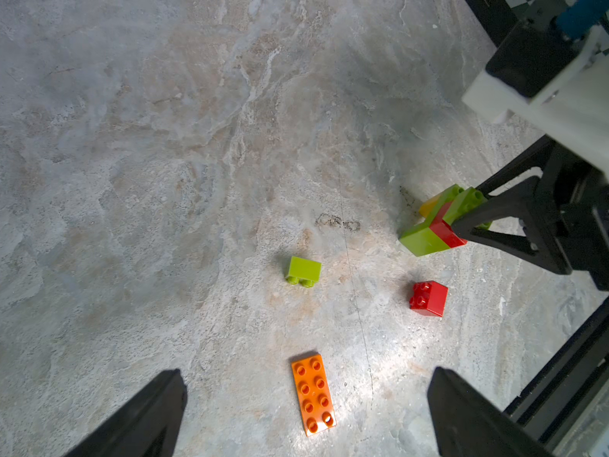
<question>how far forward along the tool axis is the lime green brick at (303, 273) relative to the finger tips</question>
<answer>Approx. 15.3 centimeters.</answer>
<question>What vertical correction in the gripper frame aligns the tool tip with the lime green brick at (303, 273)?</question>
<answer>6.1 centimeters down.</answer>
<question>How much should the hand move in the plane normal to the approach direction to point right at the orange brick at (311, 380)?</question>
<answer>0.6 centimeters right and 15.1 centimeters down.</answer>
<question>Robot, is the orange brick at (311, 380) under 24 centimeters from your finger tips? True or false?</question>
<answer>True.</answer>
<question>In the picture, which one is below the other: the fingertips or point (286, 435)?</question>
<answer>Point (286, 435).</answer>
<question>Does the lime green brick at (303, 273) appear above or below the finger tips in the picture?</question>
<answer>Above.</answer>
